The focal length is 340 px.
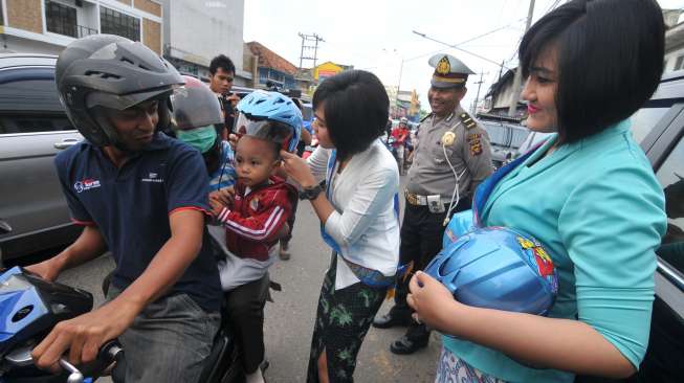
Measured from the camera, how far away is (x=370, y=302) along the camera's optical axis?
1.52 metres

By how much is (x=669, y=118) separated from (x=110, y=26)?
20543mm

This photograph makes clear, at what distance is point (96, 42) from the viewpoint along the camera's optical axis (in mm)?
1075

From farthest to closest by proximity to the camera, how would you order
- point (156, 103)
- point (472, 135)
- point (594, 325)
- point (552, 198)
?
point (472, 135), point (156, 103), point (552, 198), point (594, 325)

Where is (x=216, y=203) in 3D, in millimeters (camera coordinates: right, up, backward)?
(-542, -52, -1479)

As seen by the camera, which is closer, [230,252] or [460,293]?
[460,293]

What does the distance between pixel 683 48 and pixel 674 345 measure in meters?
10.8

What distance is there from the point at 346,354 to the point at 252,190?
2.81 ft

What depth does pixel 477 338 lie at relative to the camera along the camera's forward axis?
2.41 feet

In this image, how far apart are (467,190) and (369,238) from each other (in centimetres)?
153

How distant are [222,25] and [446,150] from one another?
23.1m

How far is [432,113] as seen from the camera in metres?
3.02

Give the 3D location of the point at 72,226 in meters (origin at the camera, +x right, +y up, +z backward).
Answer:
(-2.49, -0.32, -3.17)

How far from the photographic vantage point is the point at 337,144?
4.76 ft

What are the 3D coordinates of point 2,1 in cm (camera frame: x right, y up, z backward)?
(-1203, 674, -1216)

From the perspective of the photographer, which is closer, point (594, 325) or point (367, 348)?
point (594, 325)

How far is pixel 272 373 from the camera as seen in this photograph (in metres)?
2.32

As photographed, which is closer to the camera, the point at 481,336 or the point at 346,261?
the point at 481,336

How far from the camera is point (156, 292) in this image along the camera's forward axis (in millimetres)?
1034

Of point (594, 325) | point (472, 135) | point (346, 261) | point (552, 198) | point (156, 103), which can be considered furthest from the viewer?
point (472, 135)

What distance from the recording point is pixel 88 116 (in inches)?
41.7

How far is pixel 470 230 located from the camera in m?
1.00

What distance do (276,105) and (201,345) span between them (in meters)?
1.01
